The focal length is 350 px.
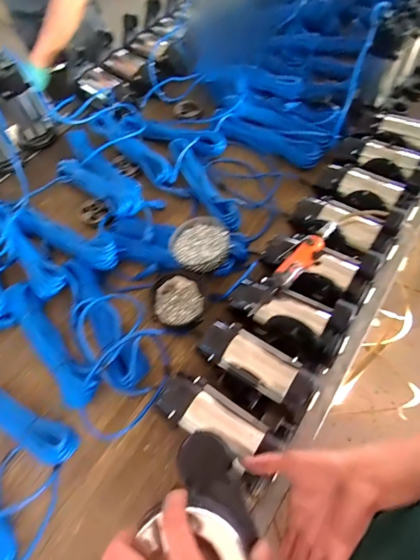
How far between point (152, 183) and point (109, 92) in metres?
0.388

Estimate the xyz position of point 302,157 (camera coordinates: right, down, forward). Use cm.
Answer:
(27.1, -35.9, 102.5)

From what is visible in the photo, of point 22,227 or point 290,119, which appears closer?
point 22,227

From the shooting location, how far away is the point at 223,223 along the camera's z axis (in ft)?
2.953

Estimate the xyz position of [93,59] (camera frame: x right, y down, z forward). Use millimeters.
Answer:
(-415, -786, 1246)

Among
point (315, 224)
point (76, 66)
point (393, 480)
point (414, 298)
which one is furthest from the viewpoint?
point (414, 298)

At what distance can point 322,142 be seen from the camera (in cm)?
101.9

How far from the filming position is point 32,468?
2.244ft

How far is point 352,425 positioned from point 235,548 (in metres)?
1.381

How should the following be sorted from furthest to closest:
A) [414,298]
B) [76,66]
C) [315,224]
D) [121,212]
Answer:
[414,298] → [76,66] → [121,212] → [315,224]

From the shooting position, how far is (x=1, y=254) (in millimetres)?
875

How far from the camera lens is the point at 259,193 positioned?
3.372 ft

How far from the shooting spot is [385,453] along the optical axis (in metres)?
0.375

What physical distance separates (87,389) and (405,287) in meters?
1.751

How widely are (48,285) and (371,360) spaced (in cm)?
141.5

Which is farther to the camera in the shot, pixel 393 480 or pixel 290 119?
pixel 290 119

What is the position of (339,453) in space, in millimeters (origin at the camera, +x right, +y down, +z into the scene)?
(146, 194, 392)

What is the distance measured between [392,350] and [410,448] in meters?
1.389

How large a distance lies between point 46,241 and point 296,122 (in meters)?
0.796

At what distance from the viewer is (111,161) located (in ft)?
3.415

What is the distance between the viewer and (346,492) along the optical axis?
365mm

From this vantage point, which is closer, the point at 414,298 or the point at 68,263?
the point at 68,263

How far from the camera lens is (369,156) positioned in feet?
3.084
